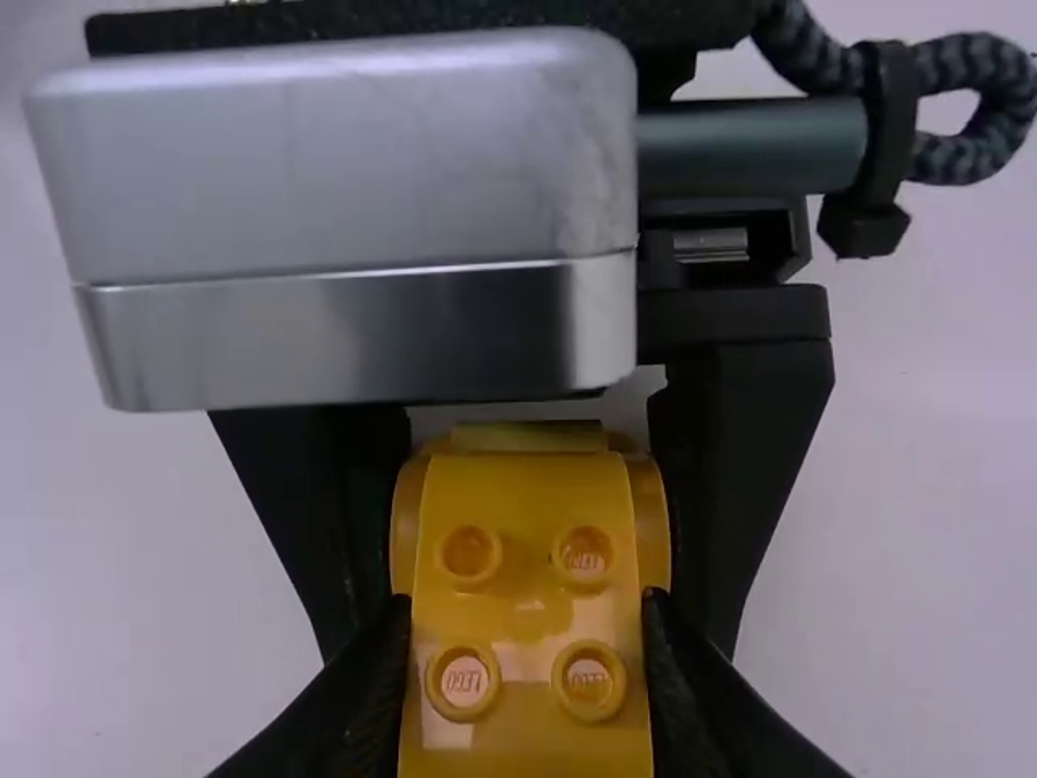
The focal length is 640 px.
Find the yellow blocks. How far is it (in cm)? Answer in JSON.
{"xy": [530, 624], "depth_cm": 8.4}
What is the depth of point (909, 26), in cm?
26.6
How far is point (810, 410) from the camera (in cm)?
10.1
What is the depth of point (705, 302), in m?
0.10
